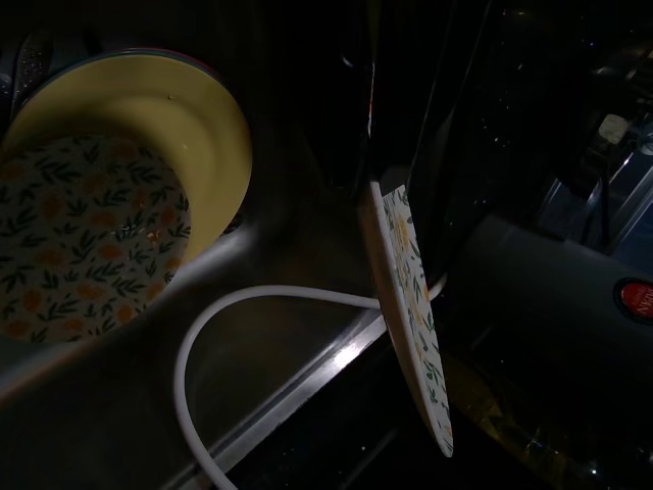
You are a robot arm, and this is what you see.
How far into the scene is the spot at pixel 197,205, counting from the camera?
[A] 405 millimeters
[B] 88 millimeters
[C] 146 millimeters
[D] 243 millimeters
[A] 405 millimeters
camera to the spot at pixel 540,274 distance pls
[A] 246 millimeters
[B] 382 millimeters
[B] 382 millimeters
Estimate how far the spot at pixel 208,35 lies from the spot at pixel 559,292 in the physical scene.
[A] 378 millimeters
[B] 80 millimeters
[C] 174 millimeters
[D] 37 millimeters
[A] 378 millimeters
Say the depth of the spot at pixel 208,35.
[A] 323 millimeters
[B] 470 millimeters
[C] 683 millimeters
[A] 323 millimeters
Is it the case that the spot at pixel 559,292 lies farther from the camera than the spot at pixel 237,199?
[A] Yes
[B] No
[B] No
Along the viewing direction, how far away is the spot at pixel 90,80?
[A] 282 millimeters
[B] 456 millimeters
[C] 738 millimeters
[A] 282 millimeters
